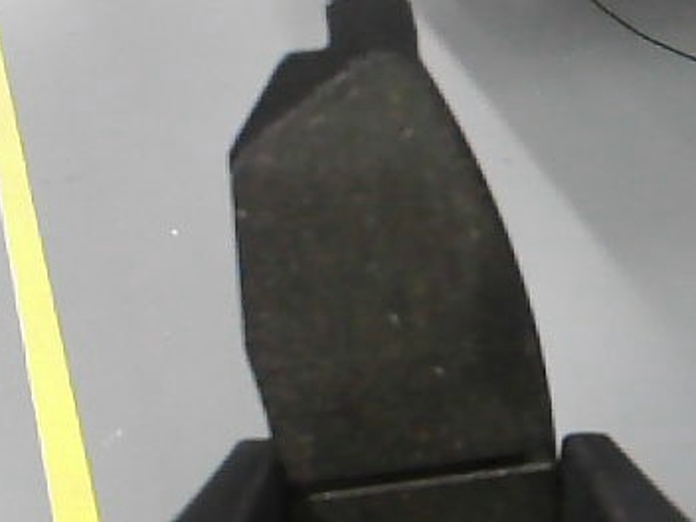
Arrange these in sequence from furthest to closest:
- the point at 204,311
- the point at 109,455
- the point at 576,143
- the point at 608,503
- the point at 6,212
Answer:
1. the point at 576,143
2. the point at 6,212
3. the point at 204,311
4. the point at 109,455
5. the point at 608,503

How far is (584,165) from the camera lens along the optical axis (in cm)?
199.2

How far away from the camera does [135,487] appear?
4.517 ft

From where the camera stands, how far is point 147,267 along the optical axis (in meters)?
1.707

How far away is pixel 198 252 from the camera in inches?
68.49

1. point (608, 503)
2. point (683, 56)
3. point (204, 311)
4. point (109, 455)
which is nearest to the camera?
point (608, 503)

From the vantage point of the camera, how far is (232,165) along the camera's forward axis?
0.388 feet

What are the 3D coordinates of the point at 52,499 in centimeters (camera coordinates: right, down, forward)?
(-39.7, 32.2, 136.2)

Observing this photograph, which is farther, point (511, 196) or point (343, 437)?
point (511, 196)

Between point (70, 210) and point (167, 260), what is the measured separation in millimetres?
233

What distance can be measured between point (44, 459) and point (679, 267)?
1123 millimetres

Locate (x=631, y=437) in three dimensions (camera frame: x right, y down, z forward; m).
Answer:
(0.434, 0.271, 1.468)

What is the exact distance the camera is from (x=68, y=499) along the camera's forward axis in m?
1.361

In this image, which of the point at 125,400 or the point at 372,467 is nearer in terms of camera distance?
the point at 372,467

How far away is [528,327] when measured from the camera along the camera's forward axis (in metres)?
0.119

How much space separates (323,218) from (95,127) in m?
1.983

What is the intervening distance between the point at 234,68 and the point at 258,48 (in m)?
0.106

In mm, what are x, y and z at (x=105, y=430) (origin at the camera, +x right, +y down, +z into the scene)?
(-348, 245, 1447)

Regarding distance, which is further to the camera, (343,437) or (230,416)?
(230,416)

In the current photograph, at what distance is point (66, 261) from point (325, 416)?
1670 mm

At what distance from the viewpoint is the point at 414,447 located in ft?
0.389

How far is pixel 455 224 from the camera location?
117mm

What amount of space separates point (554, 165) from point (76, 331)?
3.259 ft
